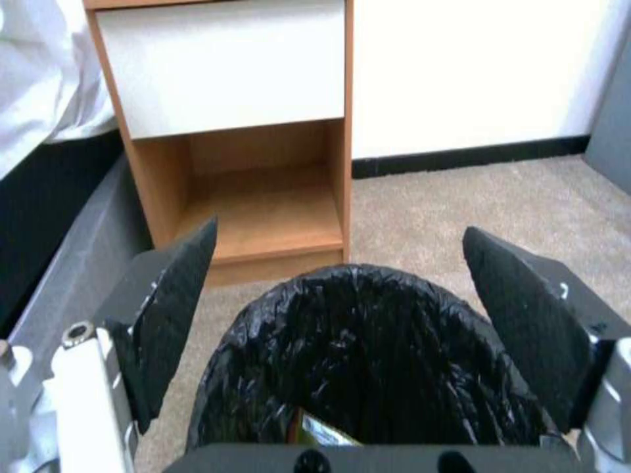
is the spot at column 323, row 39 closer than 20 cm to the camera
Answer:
nope
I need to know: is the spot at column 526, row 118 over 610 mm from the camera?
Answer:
yep
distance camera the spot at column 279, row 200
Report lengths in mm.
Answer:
821 mm
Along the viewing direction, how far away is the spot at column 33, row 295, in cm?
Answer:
45.2 cm
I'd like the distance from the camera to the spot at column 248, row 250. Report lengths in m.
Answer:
0.698 m
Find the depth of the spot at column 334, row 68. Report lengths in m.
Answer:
0.528 m
